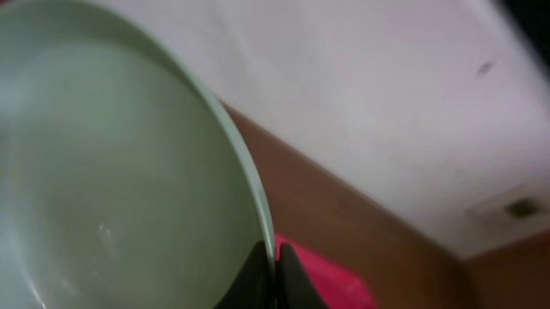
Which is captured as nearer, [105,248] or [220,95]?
[105,248]

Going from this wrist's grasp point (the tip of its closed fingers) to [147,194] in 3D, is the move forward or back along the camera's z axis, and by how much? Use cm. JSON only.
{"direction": "forward", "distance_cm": 2.1}

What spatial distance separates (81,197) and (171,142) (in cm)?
5.6

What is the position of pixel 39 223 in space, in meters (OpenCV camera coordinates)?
(-0.112, 0.034, 0.133)

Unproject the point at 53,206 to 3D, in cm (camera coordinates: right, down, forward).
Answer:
(-10.3, 2.5, 12.9)

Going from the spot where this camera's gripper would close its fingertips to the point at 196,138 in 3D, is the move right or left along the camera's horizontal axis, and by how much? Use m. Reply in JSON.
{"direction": "left", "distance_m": 0.028}

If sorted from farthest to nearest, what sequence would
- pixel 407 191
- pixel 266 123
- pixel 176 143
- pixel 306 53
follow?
pixel 407 191 → pixel 266 123 → pixel 306 53 → pixel 176 143

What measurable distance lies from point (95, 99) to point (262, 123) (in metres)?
0.440

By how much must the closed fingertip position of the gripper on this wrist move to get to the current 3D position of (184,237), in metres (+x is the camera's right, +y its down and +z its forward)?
(-0.036, -0.001, 0.018)

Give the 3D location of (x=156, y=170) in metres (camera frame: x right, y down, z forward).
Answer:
(-0.047, 0.007, 0.113)

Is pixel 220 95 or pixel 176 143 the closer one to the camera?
pixel 176 143

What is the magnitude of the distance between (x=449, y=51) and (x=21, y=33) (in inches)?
20.07

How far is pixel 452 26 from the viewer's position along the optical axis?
40.9cm

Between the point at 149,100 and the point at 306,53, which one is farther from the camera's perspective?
the point at 306,53

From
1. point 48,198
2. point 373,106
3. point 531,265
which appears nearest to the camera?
point 48,198

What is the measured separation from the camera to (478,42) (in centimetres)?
42.3

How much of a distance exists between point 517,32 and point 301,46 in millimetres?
320

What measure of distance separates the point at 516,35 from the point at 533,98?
135 millimetres

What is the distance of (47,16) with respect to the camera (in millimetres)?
106

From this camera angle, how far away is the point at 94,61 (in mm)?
110

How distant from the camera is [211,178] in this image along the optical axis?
0.105 meters

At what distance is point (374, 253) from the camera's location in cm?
55.9

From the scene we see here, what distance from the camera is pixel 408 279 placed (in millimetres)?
583

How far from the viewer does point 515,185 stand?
62.5 cm

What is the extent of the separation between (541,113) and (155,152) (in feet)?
2.175

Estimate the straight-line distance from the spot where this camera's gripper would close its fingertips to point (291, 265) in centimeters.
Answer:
2.2

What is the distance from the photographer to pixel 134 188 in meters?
0.117
